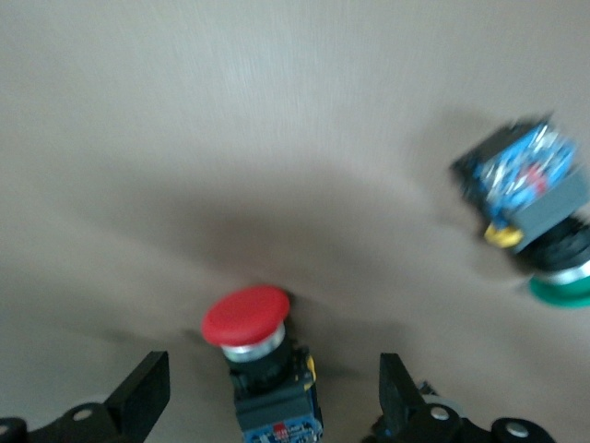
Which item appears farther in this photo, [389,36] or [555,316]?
[555,316]

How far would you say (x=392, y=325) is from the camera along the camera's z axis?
0.18 metres

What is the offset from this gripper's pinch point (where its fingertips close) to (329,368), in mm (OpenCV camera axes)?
(27, 12, 20)

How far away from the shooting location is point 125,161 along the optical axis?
15.3cm

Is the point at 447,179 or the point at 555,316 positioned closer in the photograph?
the point at 447,179

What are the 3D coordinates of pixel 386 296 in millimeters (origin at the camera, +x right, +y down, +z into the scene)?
(43, 35, 175)

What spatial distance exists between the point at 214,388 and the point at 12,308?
0.10 m

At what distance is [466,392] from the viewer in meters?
0.19

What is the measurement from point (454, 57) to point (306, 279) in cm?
11.6

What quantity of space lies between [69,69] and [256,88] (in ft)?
0.25

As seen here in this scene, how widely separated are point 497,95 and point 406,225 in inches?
2.66

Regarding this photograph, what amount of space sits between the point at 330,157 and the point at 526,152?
75mm

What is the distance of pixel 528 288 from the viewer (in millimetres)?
176

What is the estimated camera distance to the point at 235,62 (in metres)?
0.14

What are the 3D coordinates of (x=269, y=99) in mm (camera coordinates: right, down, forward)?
(-12, -53, 149)

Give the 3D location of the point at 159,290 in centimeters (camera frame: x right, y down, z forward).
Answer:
(-6.6, 3.1, 16.9)

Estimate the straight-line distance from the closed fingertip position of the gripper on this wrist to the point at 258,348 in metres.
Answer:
0.02

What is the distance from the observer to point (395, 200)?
16.2 centimetres

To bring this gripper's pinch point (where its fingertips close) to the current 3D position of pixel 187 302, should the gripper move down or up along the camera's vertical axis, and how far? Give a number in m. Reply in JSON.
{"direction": "up", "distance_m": 0.025}

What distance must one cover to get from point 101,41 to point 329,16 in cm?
9.1

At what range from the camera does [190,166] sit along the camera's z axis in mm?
154

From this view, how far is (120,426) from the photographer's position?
0.11 m

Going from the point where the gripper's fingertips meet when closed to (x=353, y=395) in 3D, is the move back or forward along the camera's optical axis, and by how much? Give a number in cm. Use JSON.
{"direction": "forward", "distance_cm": 2.5}

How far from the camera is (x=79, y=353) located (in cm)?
17.6

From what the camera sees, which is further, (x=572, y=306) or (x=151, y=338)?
(x=151, y=338)
